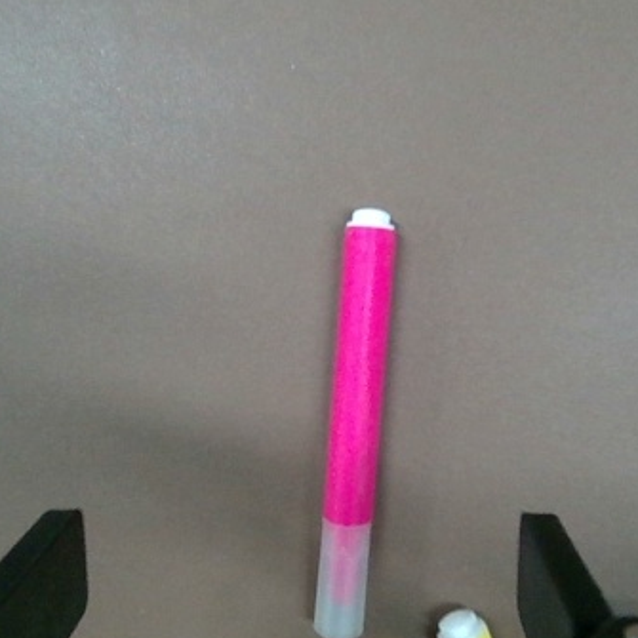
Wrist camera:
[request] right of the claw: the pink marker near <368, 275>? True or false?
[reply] True
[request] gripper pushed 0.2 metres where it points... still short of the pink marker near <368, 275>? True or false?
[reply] False
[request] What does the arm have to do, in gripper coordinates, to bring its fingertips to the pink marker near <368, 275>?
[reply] Right by 0.016 metres; up by 0.058 metres; forward by 0.068 metres
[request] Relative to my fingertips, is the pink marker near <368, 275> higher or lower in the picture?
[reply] Higher
